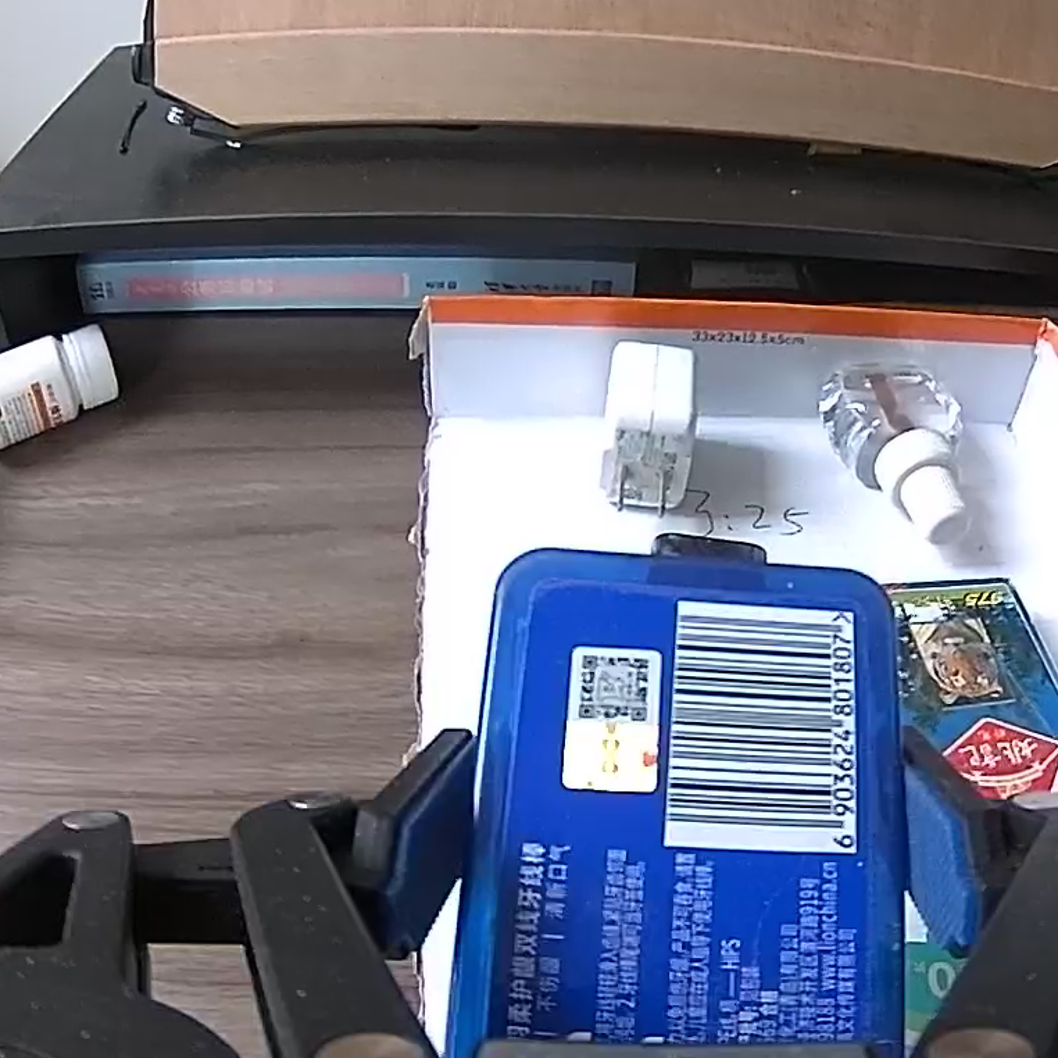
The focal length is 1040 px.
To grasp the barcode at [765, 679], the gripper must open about 1 inch.
